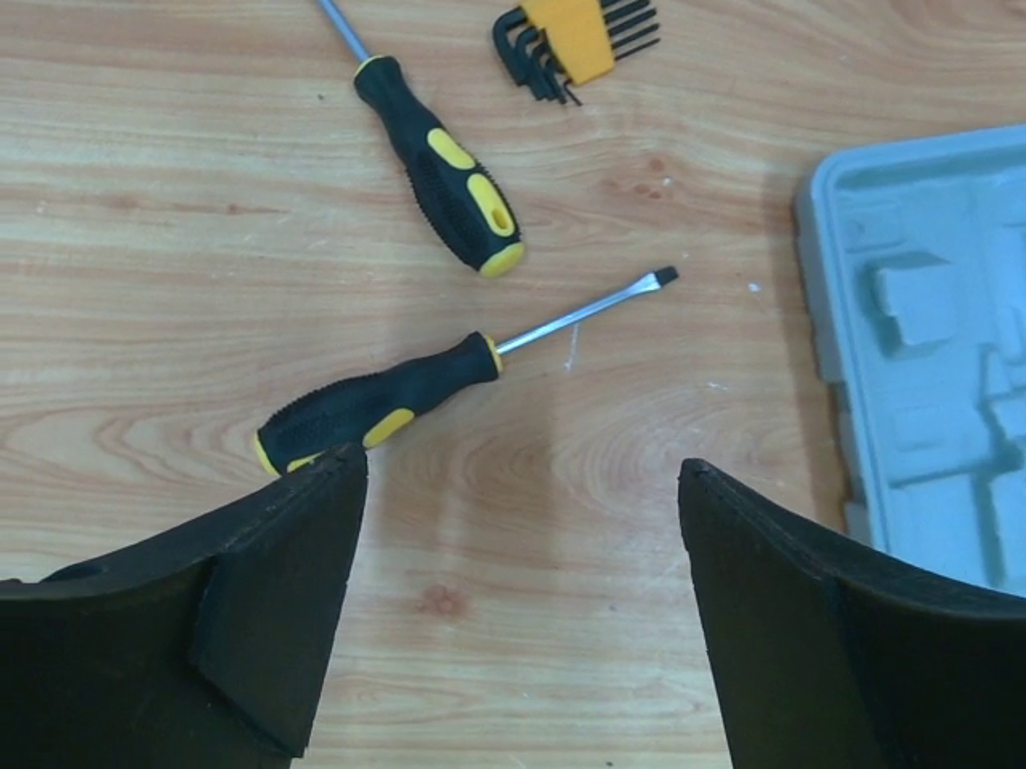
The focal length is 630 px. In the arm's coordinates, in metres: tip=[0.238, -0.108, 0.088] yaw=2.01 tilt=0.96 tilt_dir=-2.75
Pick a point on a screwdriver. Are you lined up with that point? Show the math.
Screwdriver: at (364, 409)
Spot straight below the gripper: (506, 458)
Gap right in the picture ≈ -0.047 m
Gap up in the picture ≈ 0.015 m
Picture right, in the arm's axes = (cos(yaw), sin(yaw)) = (cos(2.01), sin(2.01)) = (-0.425, 0.905)
Picture up, in the arm's axes = (-sin(yaw), cos(yaw)) = (-0.905, -0.425)
Move = gap right * picture right + gap up * picture up = -0.047 * (-0.425, 0.905) + 0.015 * (-0.905, -0.425) = (0.006, -0.049) m
New position = tip + move = (0.238, -0.108) + (0.006, -0.049) = (0.244, -0.157) m
Distance to move = sqrt(0.006^2 + (-0.049)^2) = 0.049 m
Lined up (within 0.02 m)? 0.049 >= 0.02, so no
